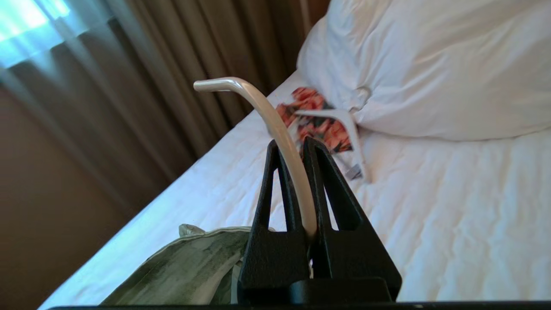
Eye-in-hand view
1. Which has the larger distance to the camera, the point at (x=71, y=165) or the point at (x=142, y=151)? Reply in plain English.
The point at (x=142, y=151) is deeper.
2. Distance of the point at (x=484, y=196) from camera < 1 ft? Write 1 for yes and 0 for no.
0
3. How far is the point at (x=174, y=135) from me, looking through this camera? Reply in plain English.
About 5.8 ft.
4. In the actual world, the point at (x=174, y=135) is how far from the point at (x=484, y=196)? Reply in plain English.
Looks like 5.3 ft.
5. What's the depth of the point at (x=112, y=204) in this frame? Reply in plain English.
Looks like 5.2 ft.
